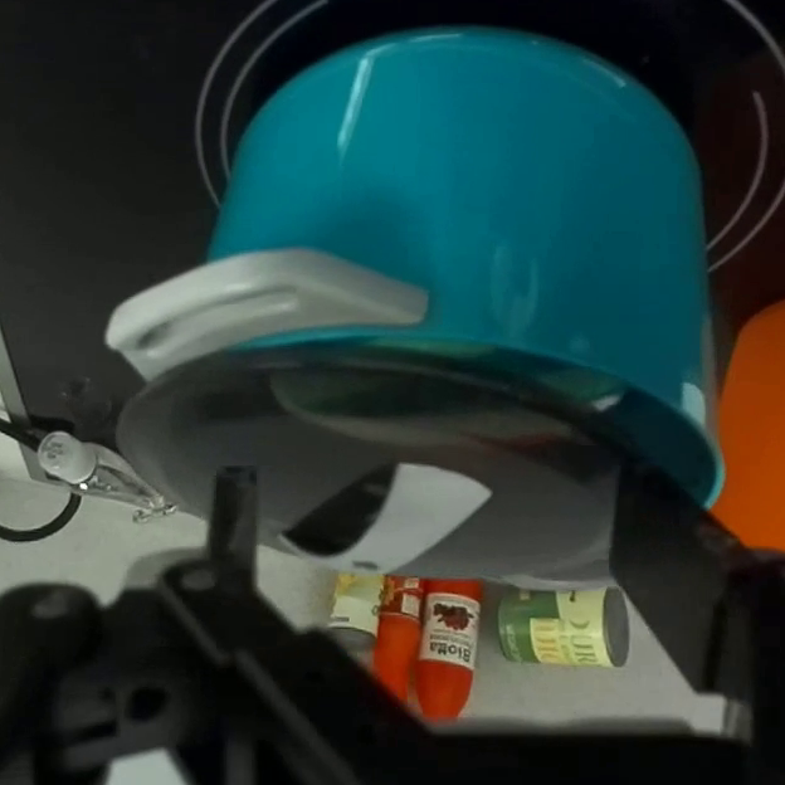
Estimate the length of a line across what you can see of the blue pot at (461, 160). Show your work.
Actual size ≈ 9.9 cm
Edges: (242, 140), (705, 298)
Size in pixels = √((705 − 242)² + (298 − 140)²) = 489 px
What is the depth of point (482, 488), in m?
0.174
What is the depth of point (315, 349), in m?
0.151
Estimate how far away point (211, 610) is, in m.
0.114
